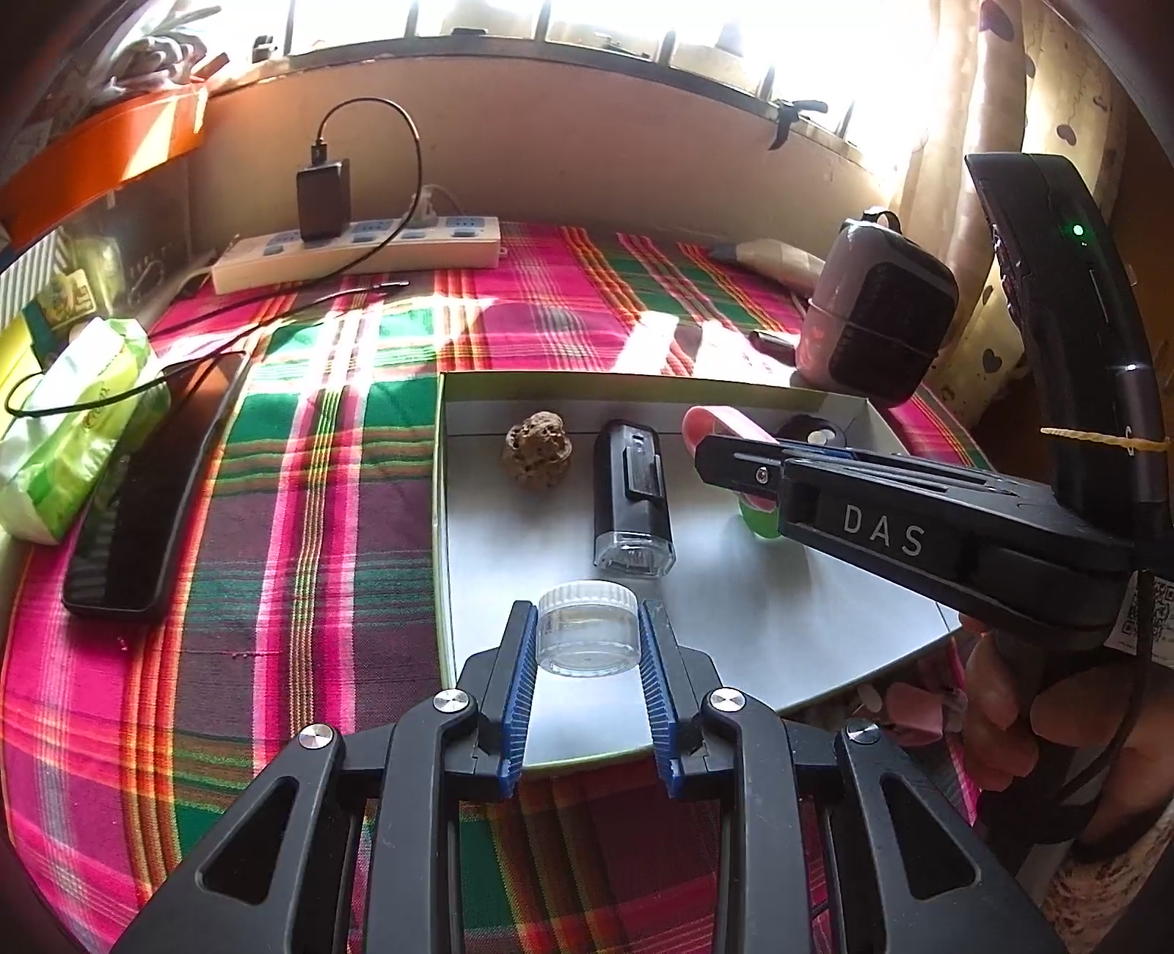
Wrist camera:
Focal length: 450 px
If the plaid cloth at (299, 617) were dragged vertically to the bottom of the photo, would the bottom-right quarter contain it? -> No
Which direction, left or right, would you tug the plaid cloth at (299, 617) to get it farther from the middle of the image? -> Left
